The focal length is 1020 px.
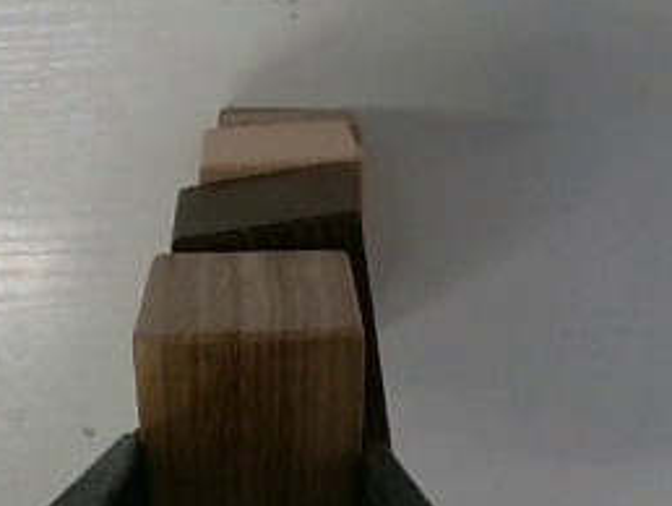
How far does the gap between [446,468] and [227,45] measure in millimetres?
119

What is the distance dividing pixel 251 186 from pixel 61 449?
110 mm

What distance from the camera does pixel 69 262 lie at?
234mm

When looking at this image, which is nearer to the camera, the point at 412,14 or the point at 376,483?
the point at 376,483

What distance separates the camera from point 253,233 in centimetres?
15.8

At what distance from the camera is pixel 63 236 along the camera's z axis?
232 mm

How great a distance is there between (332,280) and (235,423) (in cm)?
2.5

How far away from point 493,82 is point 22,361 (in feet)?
0.418

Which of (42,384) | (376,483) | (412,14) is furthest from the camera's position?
(42,384)

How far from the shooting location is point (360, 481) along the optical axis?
139 millimetres

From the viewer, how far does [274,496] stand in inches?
5.50

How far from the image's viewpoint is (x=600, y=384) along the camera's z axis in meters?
0.257

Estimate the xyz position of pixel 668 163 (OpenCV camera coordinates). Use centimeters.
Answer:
(7.6, -2.0, 23.8)

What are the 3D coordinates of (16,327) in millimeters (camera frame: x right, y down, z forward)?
(-76, 18, 238)

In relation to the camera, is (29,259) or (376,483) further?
(29,259)

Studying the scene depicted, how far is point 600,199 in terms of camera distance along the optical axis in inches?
9.44

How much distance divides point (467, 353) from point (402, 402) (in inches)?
0.81

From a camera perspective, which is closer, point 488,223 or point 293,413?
point 293,413

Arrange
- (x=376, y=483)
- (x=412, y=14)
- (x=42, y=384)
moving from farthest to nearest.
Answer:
(x=42, y=384) > (x=412, y=14) > (x=376, y=483)

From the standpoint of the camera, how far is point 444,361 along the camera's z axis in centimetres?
25.1

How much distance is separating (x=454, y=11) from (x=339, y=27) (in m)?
0.025

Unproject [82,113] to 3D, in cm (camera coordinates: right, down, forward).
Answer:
(-5.5, -3.0, 22.3)

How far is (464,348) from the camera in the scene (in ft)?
0.821
